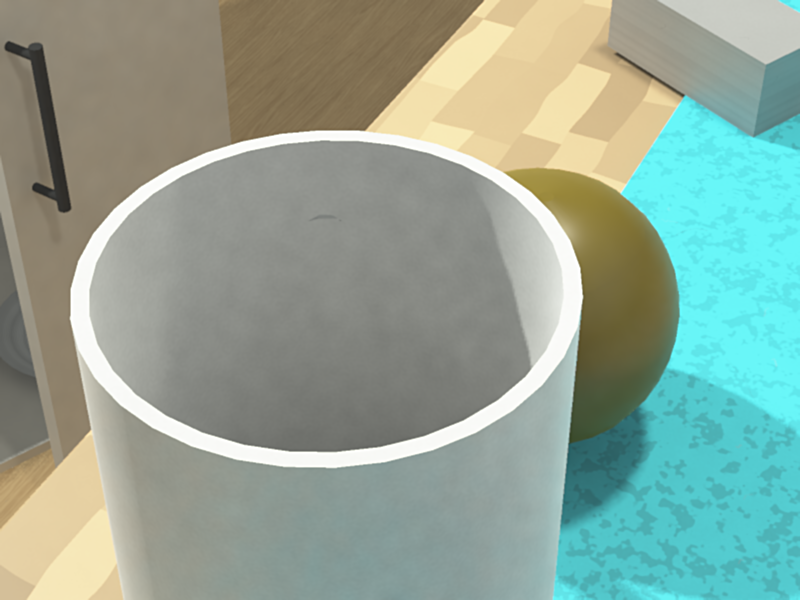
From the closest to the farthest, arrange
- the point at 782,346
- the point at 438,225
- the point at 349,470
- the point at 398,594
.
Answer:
the point at 349,470 → the point at 398,594 → the point at 438,225 → the point at 782,346

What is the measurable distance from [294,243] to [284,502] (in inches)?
3.26

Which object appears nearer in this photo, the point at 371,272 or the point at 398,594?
the point at 398,594

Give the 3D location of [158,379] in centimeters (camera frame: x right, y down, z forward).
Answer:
(-4.7, 1.5, 31.0)

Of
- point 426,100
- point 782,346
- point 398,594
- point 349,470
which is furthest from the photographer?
point 426,100

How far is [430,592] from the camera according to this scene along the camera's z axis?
261 mm

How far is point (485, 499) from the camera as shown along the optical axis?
0.254m

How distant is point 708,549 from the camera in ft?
1.208

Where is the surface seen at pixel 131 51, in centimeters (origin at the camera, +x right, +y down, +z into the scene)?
(-22.7, -21.0, 134.7)

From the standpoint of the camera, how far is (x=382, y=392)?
0.340 meters

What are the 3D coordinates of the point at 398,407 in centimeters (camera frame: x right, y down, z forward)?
(0.0, 2.3, 34.2)

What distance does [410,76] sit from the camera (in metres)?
2.137

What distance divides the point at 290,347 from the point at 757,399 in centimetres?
13.6

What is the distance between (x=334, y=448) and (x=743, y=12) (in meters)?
0.221

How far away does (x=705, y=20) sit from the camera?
0.490 m

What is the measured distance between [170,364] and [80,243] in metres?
1.099

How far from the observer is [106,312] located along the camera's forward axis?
0.280 metres

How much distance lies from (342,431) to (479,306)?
56 mm

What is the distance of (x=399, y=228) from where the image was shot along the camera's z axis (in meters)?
0.309

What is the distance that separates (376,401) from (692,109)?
0.665 ft

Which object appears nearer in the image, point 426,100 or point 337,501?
point 337,501

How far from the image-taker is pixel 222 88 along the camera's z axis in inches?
58.49

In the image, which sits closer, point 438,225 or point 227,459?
point 227,459
